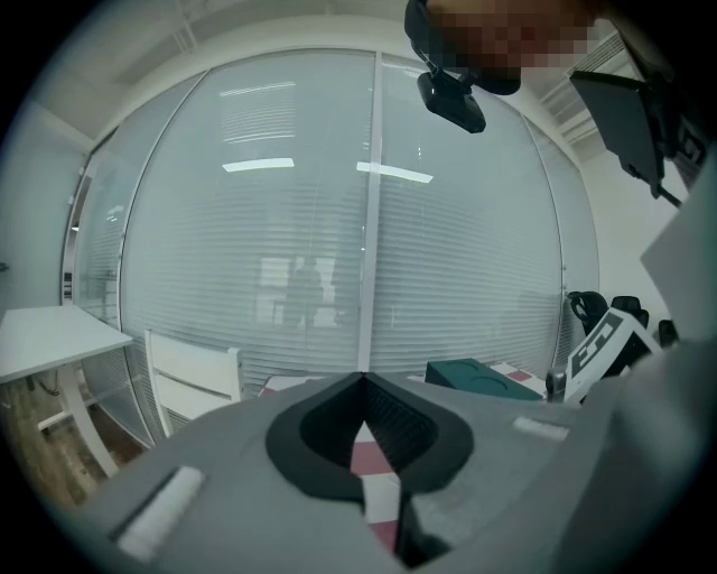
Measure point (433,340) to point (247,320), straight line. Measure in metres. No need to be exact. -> Best guess: 0.55 m.
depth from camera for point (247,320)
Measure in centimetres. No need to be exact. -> Looks like 42 cm.
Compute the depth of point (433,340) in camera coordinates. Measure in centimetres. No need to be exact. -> Close to 49 cm.
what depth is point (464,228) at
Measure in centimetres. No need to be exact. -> Looks like 49 cm.
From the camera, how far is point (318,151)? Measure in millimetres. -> Somewhere near 432 mm.
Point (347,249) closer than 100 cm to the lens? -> Yes
